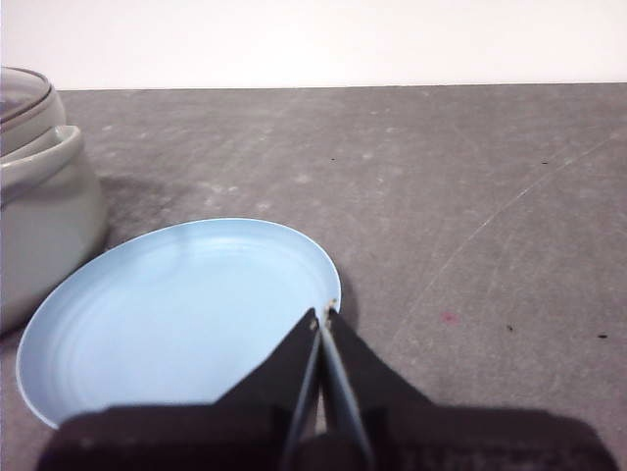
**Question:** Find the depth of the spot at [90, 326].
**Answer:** 0.304 meters

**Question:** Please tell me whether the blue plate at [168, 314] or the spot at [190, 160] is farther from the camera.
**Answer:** the spot at [190, 160]

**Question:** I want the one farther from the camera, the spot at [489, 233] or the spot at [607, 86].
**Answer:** the spot at [607, 86]

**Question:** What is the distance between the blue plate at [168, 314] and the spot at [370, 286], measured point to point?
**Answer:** 0.146 meters

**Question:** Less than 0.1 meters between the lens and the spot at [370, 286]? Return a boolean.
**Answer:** false

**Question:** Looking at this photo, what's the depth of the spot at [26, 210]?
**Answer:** 0.276 meters

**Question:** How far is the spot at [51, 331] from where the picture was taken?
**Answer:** 0.288 meters

